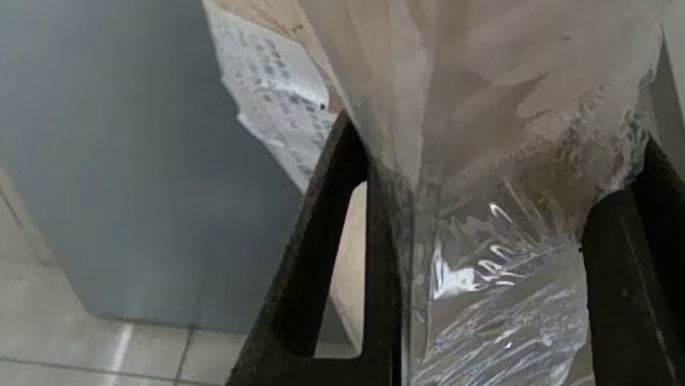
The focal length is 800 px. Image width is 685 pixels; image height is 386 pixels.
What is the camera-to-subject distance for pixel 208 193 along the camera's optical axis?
2.806 ft

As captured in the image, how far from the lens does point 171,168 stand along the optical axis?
0.827 metres

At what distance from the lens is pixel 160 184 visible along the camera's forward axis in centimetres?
85.5

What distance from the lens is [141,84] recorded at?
729 mm

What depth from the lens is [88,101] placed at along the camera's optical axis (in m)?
0.760

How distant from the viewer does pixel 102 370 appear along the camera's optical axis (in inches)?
43.52

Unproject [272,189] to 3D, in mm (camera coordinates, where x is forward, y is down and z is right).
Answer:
(830, -7, -70)

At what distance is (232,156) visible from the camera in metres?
0.795

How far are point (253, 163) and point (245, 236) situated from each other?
139mm

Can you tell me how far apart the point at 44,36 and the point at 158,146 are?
0.501ft

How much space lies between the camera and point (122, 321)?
114.5 centimetres

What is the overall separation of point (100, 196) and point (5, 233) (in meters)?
0.331

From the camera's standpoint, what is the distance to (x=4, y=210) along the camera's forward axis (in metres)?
1.102

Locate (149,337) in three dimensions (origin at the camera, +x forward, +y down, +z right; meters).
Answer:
(1.128, 0.190, -0.258)

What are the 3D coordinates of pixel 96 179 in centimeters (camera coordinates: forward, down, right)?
(86.5, -1.7, -25.4)
